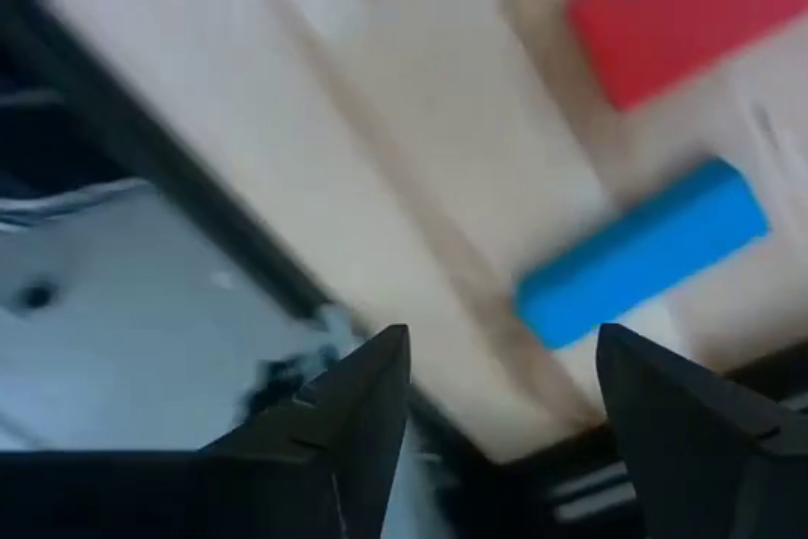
Which way should the camera pan to bring the blue block near column 702, row 219 to the centre of the view, left or right?
A) left B) right
Answer:
B
In photo terms, if a rope tied to the blue block near column 702, row 219 is pulled rightwards, does the blue block near column 702, row 219 move away from the centre or toward the centre?
A) away from the centre B) toward the centre
Answer:
A
Suppose the red block near column 653, row 39 gets nudged to the right in the picture; would it end up more centred?
A) yes B) no
Answer:
B
If paint floods the photo upward from the bottom, does the red block near column 653, row 39 stay clear of it longer than the blue block near column 702, row 219?
A) yes B) no
Answer:
A
In standard image coordinates, is the x value of the red block near column 653, row 39 less than half the image width?
A) yes B) no
Answer:
B
